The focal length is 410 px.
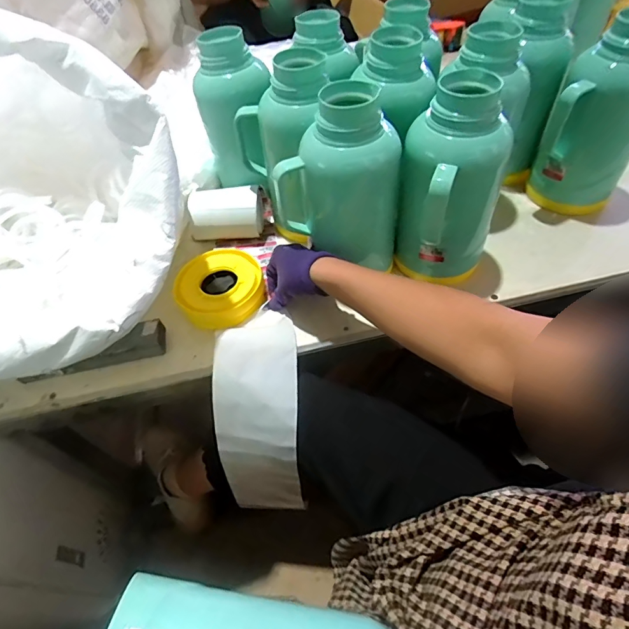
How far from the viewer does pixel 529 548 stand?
14.03 inches

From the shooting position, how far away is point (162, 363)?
57.3cm

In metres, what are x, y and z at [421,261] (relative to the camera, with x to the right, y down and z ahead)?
(0.153, -0.076, 0.586)

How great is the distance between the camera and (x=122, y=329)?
40.1 centimetres

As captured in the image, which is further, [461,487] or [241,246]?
[241,246]

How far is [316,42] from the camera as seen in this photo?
61.9 cm

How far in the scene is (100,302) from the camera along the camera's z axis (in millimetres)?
398

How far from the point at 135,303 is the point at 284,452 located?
0.269 m

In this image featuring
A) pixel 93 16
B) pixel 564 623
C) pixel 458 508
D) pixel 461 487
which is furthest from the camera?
pixel 93 16

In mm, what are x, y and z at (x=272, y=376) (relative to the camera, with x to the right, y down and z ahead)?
(-55, 80, 528)

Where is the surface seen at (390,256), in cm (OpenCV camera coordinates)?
(11.7, -8.9, 62.9)

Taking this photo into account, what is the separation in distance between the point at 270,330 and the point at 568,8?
0.605 metres

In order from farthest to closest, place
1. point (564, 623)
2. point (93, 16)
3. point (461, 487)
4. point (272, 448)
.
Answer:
point (93, 16) > point (272, 448) > point (461, 487) > point (564, 623)

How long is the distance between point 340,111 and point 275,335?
0.939ft

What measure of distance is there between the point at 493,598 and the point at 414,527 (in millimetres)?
125

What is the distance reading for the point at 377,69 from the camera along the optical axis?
0.546 meters

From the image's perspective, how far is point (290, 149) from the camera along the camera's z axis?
0.598 meters

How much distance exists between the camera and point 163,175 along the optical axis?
1.379ft

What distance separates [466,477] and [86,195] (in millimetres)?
580

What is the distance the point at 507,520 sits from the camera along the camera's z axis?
0.401 metres

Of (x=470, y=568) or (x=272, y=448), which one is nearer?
(x=470, y=568)

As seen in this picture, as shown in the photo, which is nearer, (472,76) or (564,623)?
(564,623)

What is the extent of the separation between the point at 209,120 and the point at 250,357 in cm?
39.5
